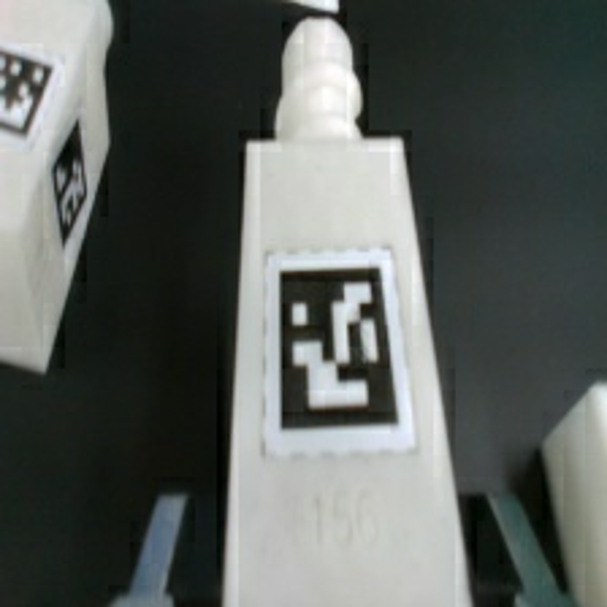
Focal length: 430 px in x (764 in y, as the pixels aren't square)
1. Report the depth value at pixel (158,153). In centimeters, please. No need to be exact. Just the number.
18
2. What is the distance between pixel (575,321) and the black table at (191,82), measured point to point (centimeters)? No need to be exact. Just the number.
18
